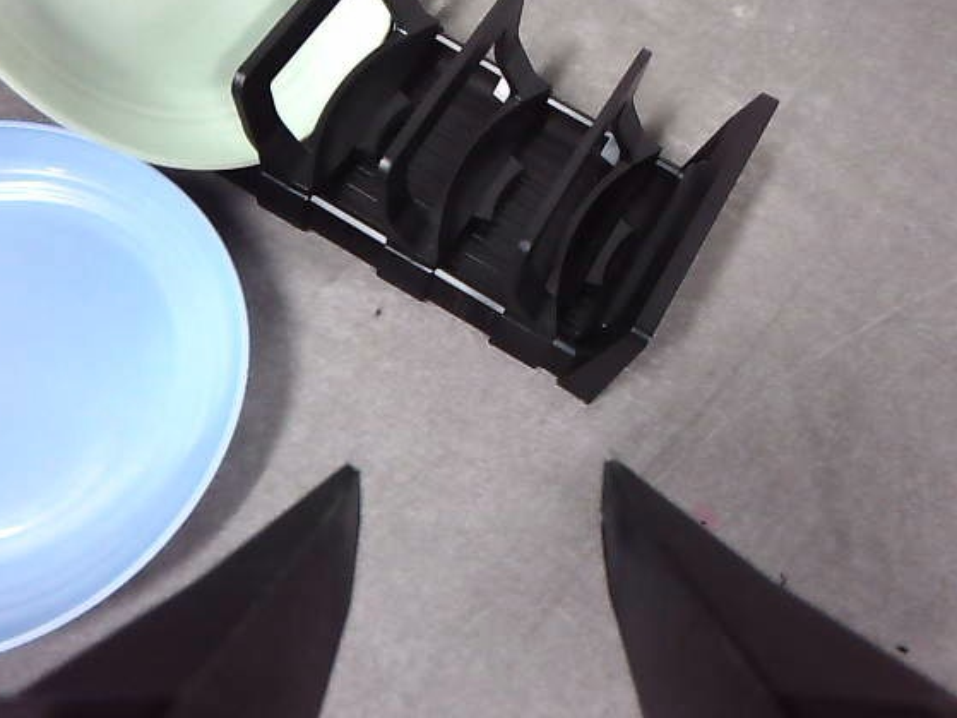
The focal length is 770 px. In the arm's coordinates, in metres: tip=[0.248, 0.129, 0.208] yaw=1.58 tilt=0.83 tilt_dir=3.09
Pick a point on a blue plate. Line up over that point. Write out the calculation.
Blue plate: at (55, 394)
Going straight down, the gripper lands at: (441, 599)
Gap right in the image: about -0.149 m
Gap up in the image: about 0.068 m
Image right, in the arm's axes = (cos(yaw), sin(yaw)) = (cos(1.58), sin(1.58)) = (-0.009, 1.000)
Image up, in the arm's axes = (-sin(yaw), cos(yaw)) = (-1.000, -0.009)
Move = gap right * image right + gap up * image up = -0.149 * (-0.009, 1.000) + 0.068 * (-1.000, -0.009) = (-0.067, -0.150) m
New position = tip + move = (0.248, 0.129) + (-0.067, -0.150) = (0.181, -0.021) m
Length of the move = sqrt((-0.067)^2 + (-0.150)^2) = 0.164 m
Lined up already (within 0.02 m)? 0.164 >= 0.02, so no
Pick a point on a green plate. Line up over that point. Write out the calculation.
Green plate: at (124, 17)
Going straight down, the gripper lands at: (441, 599)
Gap right in the image: about -0.128 m
Gap up in the image: about 0.195 m
Image right, in the arm's axes = (cos(yaw), sin(yaw)) = (cos(1.58), sin(1.58)) = (-0.009, 1.000)
Image up, in the arm's axes = (-sin(yaw), cos(yaw)) = (-1.000, -0.009)
Move = gap right * image right + gap up * image up = -0.128 * (-0.009, 1.000) + 0.195 * (-1.000, -0.009) = (-0.194, -0.130) m
New position = tip + move = (0.248, 0.129) + (-0.194, -0.130) = (0.054, -0.001) m
Length of the move = sqrt((-0.194)^2 + (-0.130)^2) = 0.234 m
Lined up already (within 0.02 m)? 0.234 >= 0.02, so no
